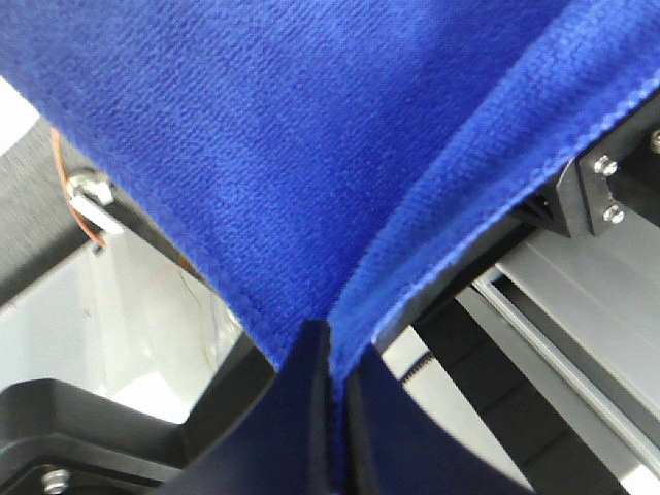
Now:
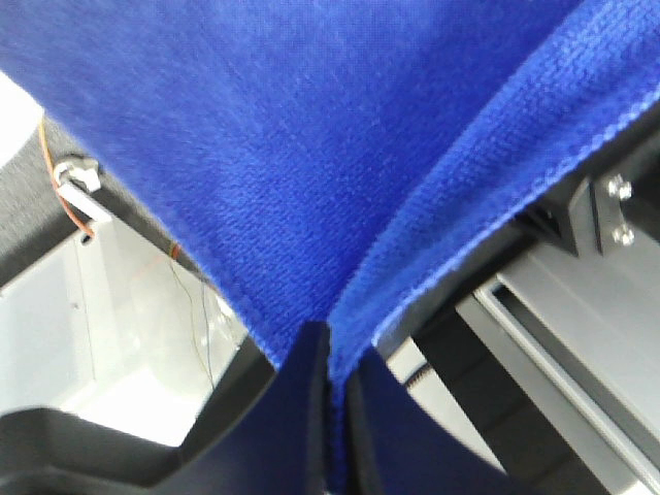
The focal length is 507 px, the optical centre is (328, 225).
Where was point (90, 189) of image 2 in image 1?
[103, 202]
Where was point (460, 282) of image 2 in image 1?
[458, 273]
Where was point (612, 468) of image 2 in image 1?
[613, 451]
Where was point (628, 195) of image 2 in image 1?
[612, 171]
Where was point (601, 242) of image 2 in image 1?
[592, 222]
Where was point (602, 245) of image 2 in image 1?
[593, 225]
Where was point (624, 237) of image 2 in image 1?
[614, 216]
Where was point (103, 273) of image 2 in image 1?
[114, 282]
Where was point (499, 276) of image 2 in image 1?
[498, 266]
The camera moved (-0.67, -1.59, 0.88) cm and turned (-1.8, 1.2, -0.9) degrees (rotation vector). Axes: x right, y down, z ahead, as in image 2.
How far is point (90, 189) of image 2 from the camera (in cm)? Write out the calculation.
Match in image 1: (103, 202)
Lens distortion: small
With the camera's turn undone = (103, 202) rotated by (1.8, -1.2, 0.9) degrees = (90, 182)
Parallax in y = 182 - 189 = -7 px, too small to triangulate
Estimated depth ≈ 93.2 cm
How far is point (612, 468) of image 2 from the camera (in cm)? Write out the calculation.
Match in image 1: (613, 451)
Lens distortion: small
With the camera's turn undone = (613, 451) rotated by (1.8, -1.2, 0.9) degrees = (592, 434)
Parallax in y = 434 - 468 = -34 px
Pixels from centre = 434 - 225 = 209 px
Depth = (focal length × move down - pixels from centre × move ahead) / parallax = (507 × (-1.59) - 209 × 0.88) / (-34) = (-806.13 - 183.92) / (-34) = -990.05 / (-34) = 29.1 cm
